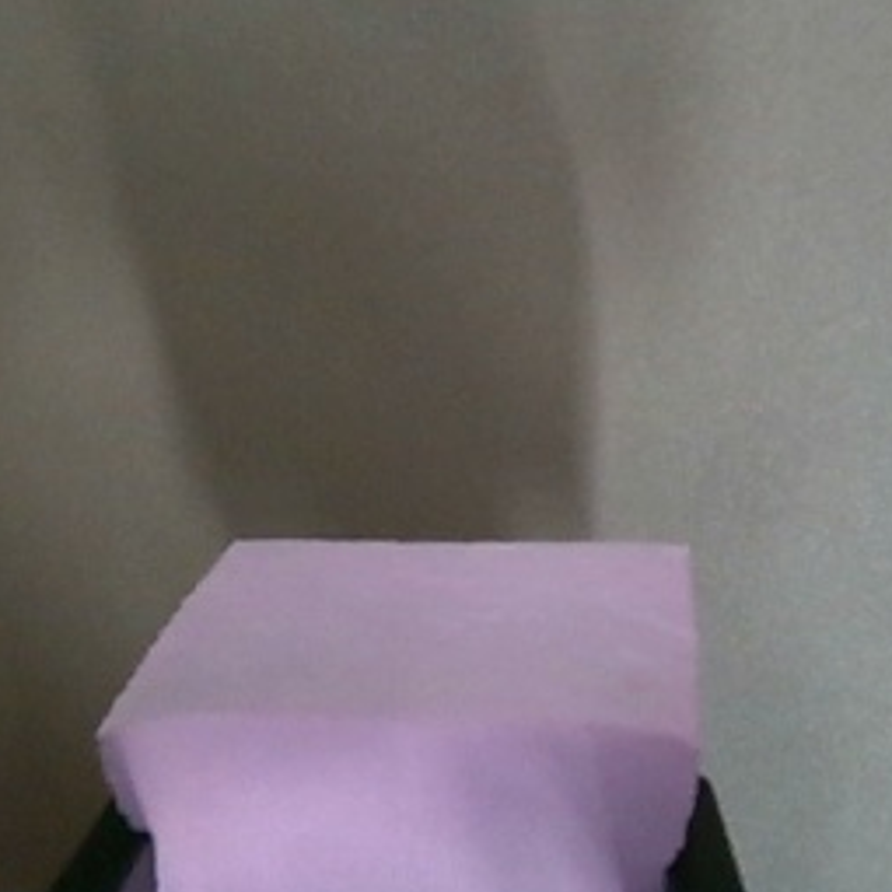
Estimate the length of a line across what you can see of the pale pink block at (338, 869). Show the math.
True size ~ 5.2 cm
Edge pixels: (159, 869), (662, 869)
Size in pixels = 662 - 159 = 503 px
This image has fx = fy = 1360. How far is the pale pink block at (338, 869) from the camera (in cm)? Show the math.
Distance from the camera = focal length * true size / size in pixels = 1360 * 5.2 / 503 = 14.1 cm
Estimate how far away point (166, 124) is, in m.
0.23
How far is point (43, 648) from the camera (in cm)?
26.4
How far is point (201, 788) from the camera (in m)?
0.14
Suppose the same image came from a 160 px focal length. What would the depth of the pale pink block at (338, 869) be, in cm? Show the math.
Distance from the camera = focal length * true size / size in pixels = 160 * 5.2 / 503 = 1.7 cm
